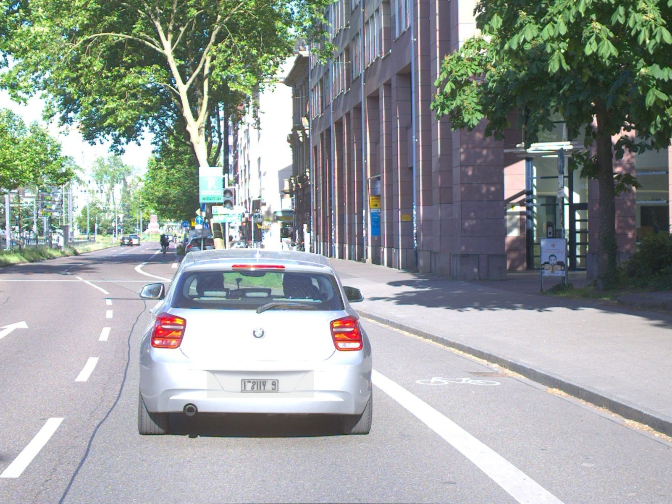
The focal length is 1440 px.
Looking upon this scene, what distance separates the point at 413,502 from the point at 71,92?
55.7 m

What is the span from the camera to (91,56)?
66056mm

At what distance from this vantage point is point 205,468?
31.1ft

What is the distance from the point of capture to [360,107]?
236 ft

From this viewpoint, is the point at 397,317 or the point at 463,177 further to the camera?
the point at 463,177

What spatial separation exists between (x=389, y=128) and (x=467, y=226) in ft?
63.1

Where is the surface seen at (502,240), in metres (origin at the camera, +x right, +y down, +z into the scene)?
(4.74, -0.33, 41.01)

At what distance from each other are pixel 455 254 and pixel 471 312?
1834cm

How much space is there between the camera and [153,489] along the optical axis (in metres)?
8.83

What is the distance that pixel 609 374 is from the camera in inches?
591

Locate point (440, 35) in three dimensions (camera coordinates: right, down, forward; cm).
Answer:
(352, -722, 4831)

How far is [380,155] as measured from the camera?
208 feet

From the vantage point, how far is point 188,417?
10.0 metres

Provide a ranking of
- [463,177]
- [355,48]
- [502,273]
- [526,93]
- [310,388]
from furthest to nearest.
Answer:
1. [355,48]
2. [463,177]
3. [502,273]
4. [526,93]
5. [310,388]

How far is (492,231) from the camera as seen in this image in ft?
134

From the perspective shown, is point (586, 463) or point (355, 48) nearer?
point (586, 463)

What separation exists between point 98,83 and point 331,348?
178ft

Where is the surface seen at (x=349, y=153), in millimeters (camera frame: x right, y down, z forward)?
(748, -5343, 78226)

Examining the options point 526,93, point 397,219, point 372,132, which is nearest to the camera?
point 526,93

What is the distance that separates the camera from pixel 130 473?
9353 millimetres

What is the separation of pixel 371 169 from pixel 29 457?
2335 inches

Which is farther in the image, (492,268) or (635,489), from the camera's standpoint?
(492,268)

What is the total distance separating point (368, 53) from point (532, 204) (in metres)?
22.9
